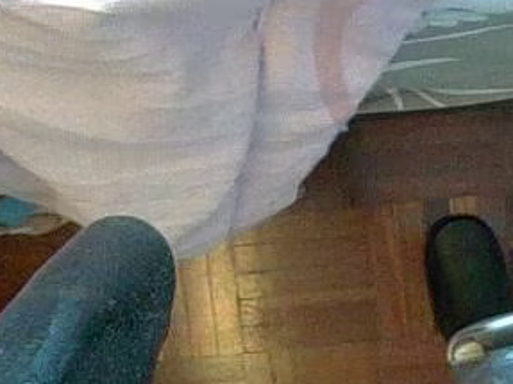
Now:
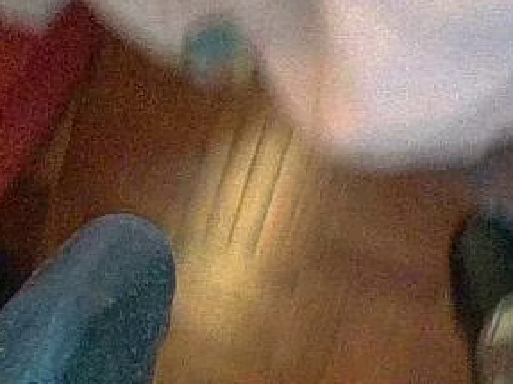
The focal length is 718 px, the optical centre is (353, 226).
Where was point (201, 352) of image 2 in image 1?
out of view
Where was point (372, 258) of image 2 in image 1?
[307, 312]
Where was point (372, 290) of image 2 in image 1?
[319, 342]
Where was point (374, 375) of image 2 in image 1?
out of view
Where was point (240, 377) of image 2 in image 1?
out of view
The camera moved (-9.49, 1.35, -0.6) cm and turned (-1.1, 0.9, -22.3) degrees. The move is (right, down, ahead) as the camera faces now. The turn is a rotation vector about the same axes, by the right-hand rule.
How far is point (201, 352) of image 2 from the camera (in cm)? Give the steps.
In image 1: out of view, so can't triangulate
Estimated depth ≈ 68.7 cm
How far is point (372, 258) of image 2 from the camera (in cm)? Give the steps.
In image 1: (307, 312)
Lens distortion: small
Without the rotation = (307, 312) rotated by (1.1, -0.9, 22.3) degrees = (269, 272)
Disparity in x = 269 - 372 = -103 px
Pixels from centre = 269 - 353 = -84 px
Depth = (focal length · move right - pixels from centre · move ahead) / disparity = (718 · (-9.49) - (-84) · (-0.6)) / (-103) = (-6813.82 - 50.4) / (-103) = -6864.22 / (-103) = 66.6 cm
